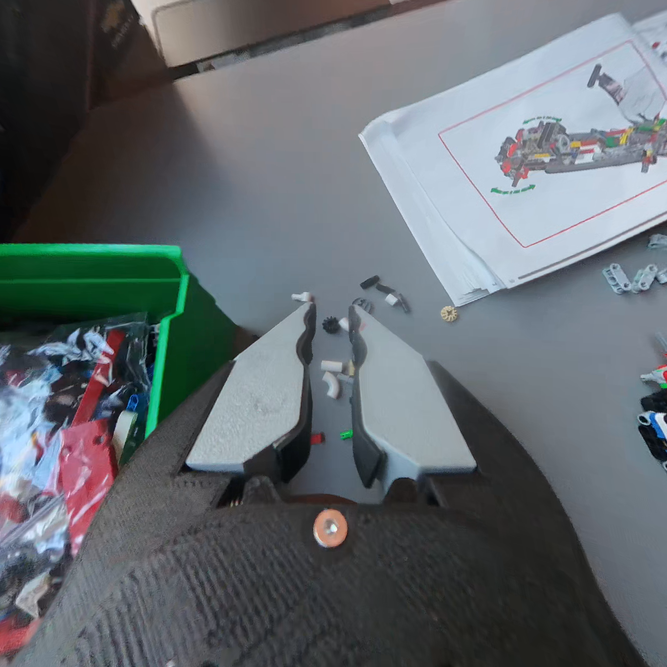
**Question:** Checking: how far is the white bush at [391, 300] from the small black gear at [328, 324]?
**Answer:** 5.4 cm.

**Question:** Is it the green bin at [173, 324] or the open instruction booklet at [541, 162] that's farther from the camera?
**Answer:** The open instruction booklet.

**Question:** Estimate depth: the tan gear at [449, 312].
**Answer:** 22.3 cm.

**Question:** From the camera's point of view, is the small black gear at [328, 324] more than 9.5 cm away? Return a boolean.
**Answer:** True

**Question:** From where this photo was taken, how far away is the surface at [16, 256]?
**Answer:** 13.9 cm.

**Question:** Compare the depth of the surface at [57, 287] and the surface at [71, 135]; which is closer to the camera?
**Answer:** The surface at [57, 287].

